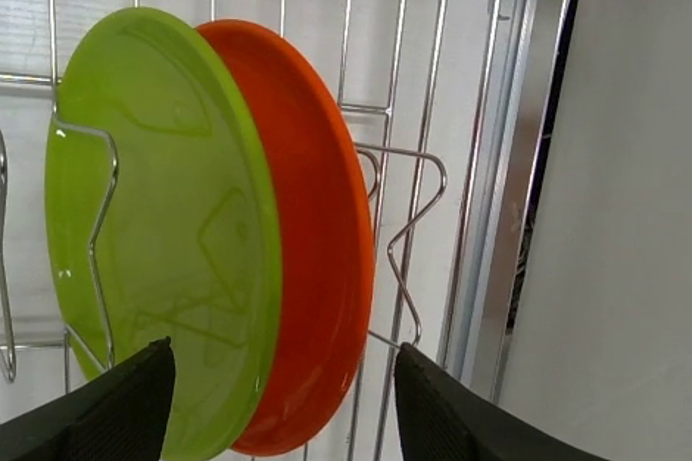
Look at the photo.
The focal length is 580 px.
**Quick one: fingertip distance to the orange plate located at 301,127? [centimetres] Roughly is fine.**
Approx. 6 cm

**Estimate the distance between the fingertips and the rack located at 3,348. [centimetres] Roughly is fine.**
Approx. 18 cm

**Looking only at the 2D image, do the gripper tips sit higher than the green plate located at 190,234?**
No

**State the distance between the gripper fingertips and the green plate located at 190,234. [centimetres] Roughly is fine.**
Approx. 5 cm

